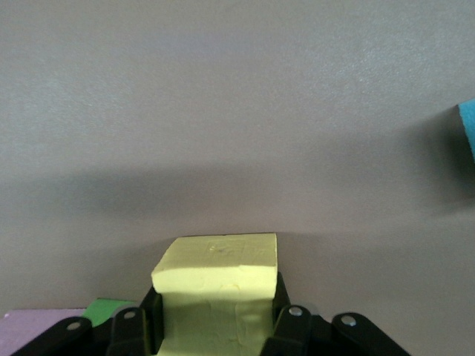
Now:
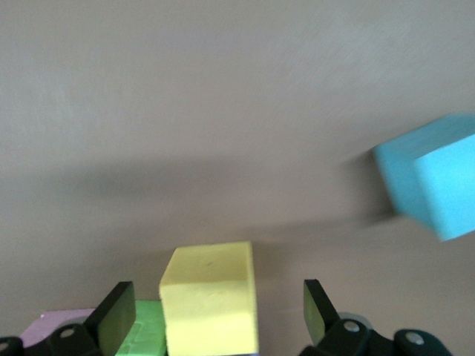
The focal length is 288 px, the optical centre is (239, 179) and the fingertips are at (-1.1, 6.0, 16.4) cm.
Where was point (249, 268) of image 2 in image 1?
[275, 255]
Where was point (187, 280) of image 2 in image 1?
[190, 265]
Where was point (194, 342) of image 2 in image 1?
out of view
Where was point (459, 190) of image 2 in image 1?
out of view
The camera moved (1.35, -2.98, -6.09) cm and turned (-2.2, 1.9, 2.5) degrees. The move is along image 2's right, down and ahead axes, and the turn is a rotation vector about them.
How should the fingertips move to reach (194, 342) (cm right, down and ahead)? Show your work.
Match in image 1: out of view, so can't triangulate
Estimated depth ≈ 19.0 cm
Right of the camera = (x − centre x) × depth ÷ focal length = (194 − 239) × 19.0 ÷ 288 = -3.0 cm
Down from the camera = (y − centre y) × depth ÷ focal length = (342 − 179) × 19.0 ÷ 288 = 10.8 cm
Offset = (right, down, depth) − fingertips = (-3.0, 10.8, 19.0) − (-1.1, 6.0, 16.4) = (-1.9, 4.8, 2.6) cm
Would closing now pinch that exact spot? no
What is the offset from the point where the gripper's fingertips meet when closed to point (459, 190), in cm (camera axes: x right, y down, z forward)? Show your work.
Match in image 1: out of view, so can't triangulate
Estimated depth ≈ 17.7 cm
Right of the camera ≈ 13.7 cm
Down from the camera ≈ 0.7 cm
Offset = (right, down, depth) − fingertips = (13.7, 0.7, 17.7) − (-1.1, 6.0, 16.4) = (14.8, -5.3, 1.3) cm
Would closing now pinch that exact spot? no
